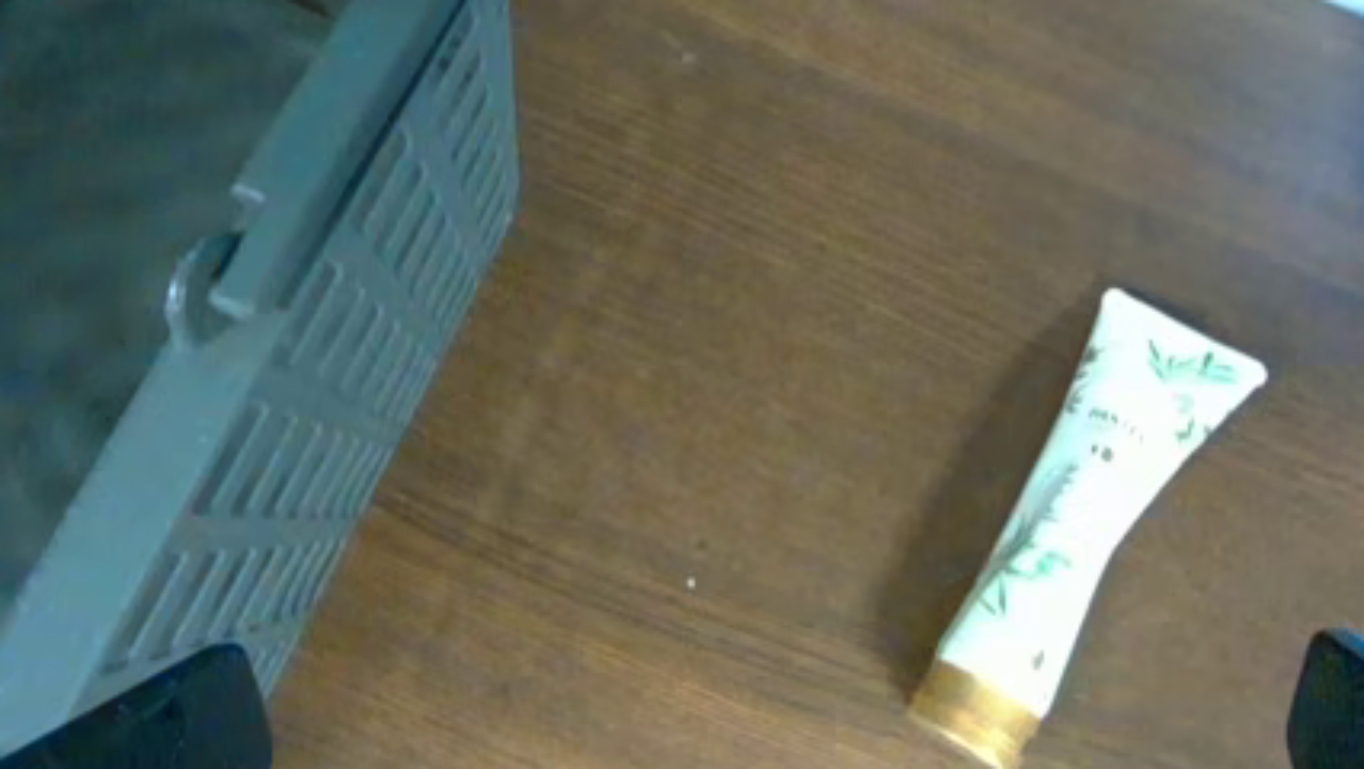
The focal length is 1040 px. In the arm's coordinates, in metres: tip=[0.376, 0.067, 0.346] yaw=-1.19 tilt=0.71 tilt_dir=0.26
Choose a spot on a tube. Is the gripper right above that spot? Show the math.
Tube: at (1163, 379)
Where the gripper would land: (697, 616)
Error right in the image ≈ 0.199 m
Error up in the image ≈ 0.102 m
Image right, in the arm's axes = (cos(yaw), sin(yaw)) = (cos(-1.19), sin(-1.19)) = (0.372, -0.928)
Image up, in the arm's axes = (-sin(yaw), cos(yaw)) = (0.928, 0.372)
Move = error right × image right + error up × image up = 0.199 × (0.372, -0.928) + 0.102 × (0.928, 0.372) = (0.169, -0.147) m
New position = tip + move = (0.376, 0.067) + (0.169, -0.147) = (0.545, -0.080) m
Distance to move = √(0.169² + (-0.147)²) = 0.224 m
Lined up (within 0.02 m)? 0.224 ≥ 0.02, so no
